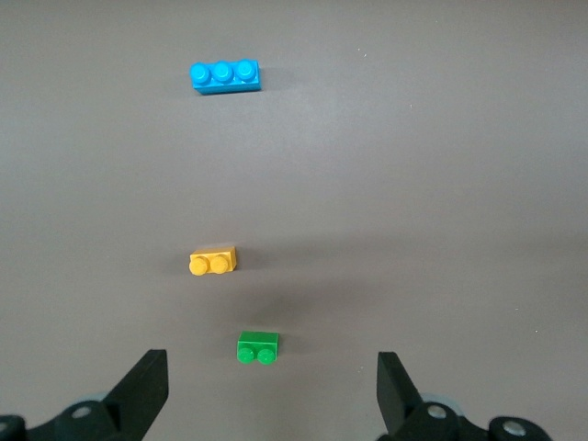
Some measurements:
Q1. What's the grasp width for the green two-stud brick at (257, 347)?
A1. about 2.6 inches

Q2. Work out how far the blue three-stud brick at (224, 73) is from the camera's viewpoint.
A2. about 19.5 inches

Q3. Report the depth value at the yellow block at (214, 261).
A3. about 21.1 inches

